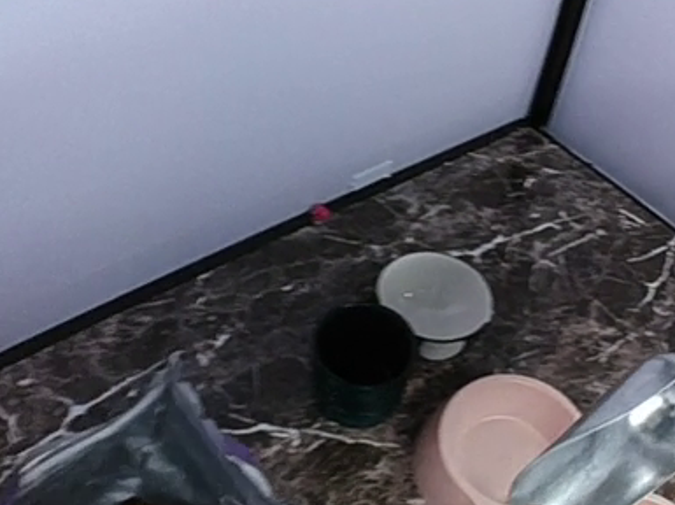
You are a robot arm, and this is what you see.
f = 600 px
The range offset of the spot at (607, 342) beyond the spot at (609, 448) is 394 millimetres.
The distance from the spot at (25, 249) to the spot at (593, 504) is 514 millimetres.
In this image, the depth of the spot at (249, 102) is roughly 594 millimetres.
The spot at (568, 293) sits 662 millimetres from the camera.
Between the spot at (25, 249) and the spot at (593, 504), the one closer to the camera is the spot at (593, 504).
